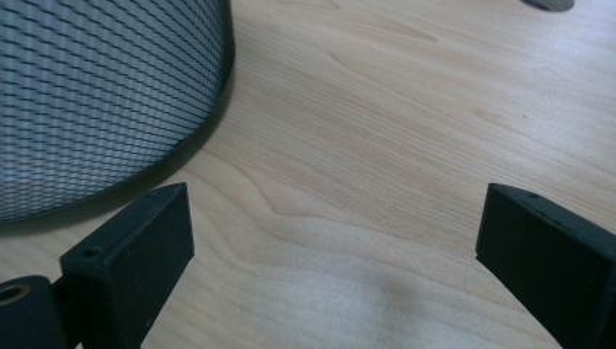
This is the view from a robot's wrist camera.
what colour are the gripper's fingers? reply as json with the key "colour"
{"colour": "black"}
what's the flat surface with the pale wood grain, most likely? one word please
table
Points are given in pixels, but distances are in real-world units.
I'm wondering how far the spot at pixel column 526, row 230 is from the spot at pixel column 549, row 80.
175mm
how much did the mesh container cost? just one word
unknown
